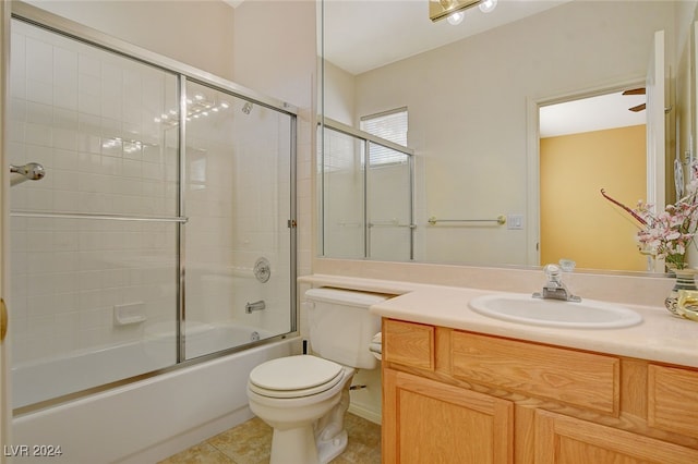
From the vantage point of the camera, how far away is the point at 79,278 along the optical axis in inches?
80.3

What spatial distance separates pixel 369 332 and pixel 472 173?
863mm

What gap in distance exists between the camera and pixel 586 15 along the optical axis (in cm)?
136

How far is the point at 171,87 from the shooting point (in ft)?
6.62

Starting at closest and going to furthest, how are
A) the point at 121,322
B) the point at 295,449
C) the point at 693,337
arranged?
the point at 693,337
the point at 295,449
the point at 121,322

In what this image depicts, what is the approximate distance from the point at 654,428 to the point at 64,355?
99.2 inches

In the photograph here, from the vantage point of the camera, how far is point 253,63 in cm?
267

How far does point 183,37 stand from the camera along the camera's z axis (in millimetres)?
2486

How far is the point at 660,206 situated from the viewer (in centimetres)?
123

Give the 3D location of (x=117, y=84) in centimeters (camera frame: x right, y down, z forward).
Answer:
(-136, -87, 212)

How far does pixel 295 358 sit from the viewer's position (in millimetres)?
1706

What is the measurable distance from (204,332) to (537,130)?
2160 millimetres

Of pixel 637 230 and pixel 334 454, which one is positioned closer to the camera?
pixel 637 230

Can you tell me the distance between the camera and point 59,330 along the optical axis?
1.97 metres

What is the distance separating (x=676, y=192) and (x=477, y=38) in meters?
0.99

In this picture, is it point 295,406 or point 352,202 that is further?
point 352,202

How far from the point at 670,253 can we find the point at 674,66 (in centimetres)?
64

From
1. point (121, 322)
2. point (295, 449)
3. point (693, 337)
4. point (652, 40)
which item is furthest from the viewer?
point (121, 322)

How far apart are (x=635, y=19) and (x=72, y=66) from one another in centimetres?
262

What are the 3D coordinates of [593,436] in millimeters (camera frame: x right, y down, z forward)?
(602, 503, 887)

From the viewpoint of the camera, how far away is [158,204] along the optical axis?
225 cm

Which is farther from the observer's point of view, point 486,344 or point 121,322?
point 121,322

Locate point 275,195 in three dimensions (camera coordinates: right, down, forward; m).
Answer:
(-0.50, -0.25, 2.44)
